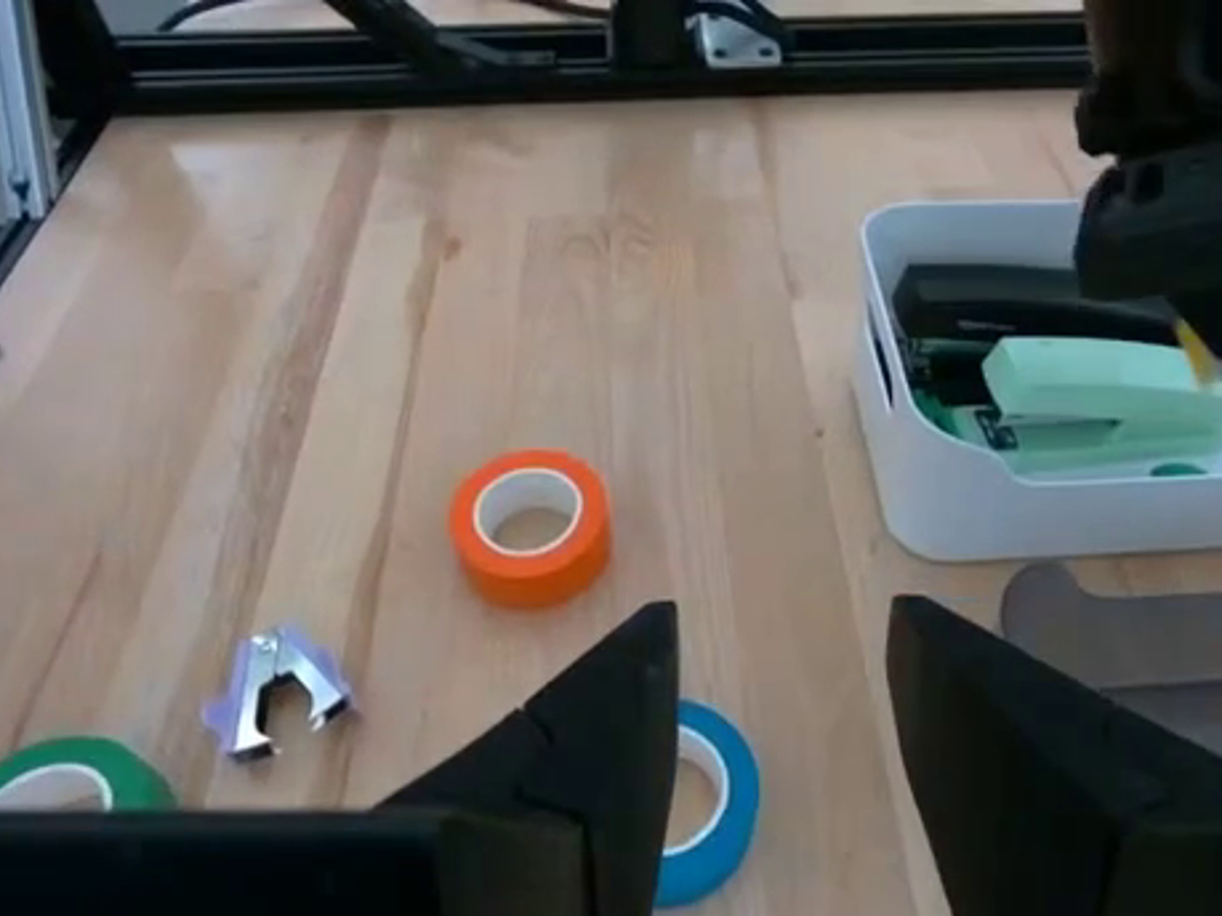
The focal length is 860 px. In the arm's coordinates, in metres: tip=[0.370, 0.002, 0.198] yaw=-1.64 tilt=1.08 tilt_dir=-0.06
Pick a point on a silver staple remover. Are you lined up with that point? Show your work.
Silver staple remover: pixel (264, 669)
Spot straight below the gripper: below the image
Error right in the image ~ -0.168 m
Error up in the image ~ 0.092 m
Image right, in the arm's axes = (cos(yaw), sin(yaw)) = (cos(-1.64), sin(-1.64)) = (-0.069, -0.998)
Image up, in the arm's axes = (-sin(yaw), cos(yaw)) = (0.998, -0.069)
Move = error right * image right + error up * image up = -0.168 * (-0.069, -0.998) + 0.092 * (0.998, -0.069) = (0.103, 0.161) m
Goal = tip + move = (0.370, 0.002) + (0.103, 0.161) = (0.473, 0.163) m
Length of the move = sqrt(0.103**2 + 0.161**2) = 0.191 m
Lined up (within 0.02 m)? 0.191 >= 0.02, so no
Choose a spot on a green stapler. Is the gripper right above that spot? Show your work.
Green stapler: pixel (1095, 400)
Spot straight below the gripper: below the image
Error right in the image ~ 0.146 m
Error up in the image ~ 0.198 m
Image right, in the arm's axes = (cos(yaw), sin(yaw)) = (cos(-1.64), sin(-1.64)) = (-0.069, -0.998)
Image up, in the arm's axes = (-sin(yaw), cos(yaw)) = (0.998, -0.069)
Move = error right * image right + error up * image up = 0.146 * (-0.069, -0.998) + 0.198 * (0.998, -0.069) = (0.188, -0.159) m
Goal = tip + move = (0.370, 0.002) + (0.188, -0.159) = (0.558, -0.157) m
Length of the move = sqrt(0.188**2 + (-0.159)**2) = 0.246 m
Lined up (within 0.02 m)? 0.246 >= 0.02, so no
